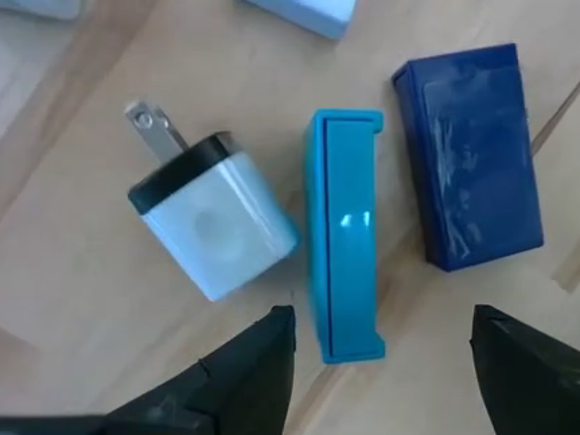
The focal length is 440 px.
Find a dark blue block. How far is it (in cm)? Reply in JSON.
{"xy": [467, 154], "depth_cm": 12.3}
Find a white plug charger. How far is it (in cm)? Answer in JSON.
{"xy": [211, 221], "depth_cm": 10.3}
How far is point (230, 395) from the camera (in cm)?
6.3
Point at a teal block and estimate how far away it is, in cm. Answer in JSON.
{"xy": [346, 275], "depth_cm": 10.4}
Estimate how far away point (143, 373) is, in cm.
13.3
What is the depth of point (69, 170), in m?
0.121
